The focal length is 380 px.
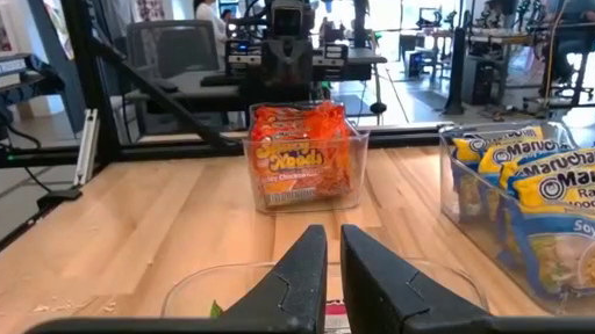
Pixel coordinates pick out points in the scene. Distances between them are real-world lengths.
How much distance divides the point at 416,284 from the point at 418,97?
5181 millimetres

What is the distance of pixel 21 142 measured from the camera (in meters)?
2.08

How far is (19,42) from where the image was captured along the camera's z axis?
375.7 centimetres

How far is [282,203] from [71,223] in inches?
11.68

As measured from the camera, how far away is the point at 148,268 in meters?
0.41

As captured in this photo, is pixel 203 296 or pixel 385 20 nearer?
pixel 203 296

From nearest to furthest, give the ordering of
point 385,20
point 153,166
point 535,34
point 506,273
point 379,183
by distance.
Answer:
point 506,273
point 379,183
point 153,166
point 535,34
point 385,20

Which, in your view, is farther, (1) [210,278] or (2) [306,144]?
(2) [306,144]

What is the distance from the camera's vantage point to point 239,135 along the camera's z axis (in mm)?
869

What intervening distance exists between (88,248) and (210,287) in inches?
7.40

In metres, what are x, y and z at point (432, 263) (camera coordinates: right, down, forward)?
(0.146, 0.104, 0.401)

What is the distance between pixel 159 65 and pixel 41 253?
1.88 metres

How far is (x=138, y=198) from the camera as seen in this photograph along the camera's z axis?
23.26 inches

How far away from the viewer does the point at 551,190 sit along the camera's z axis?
345 mm

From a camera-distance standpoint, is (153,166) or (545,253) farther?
(153,166)

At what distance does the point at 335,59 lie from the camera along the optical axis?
1.904ft

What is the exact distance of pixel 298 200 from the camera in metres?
0.53

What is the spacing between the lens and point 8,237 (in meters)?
0.49

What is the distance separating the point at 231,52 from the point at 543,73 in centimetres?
454.9

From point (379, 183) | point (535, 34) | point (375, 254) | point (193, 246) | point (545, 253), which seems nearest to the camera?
point (375, 254)

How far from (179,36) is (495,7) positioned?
12.670ft

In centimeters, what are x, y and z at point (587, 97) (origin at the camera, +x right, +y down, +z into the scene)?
(327.7, -78.2, 419.8)

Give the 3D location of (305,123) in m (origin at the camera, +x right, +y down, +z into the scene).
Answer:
(0.011, -0.065, 0.563)
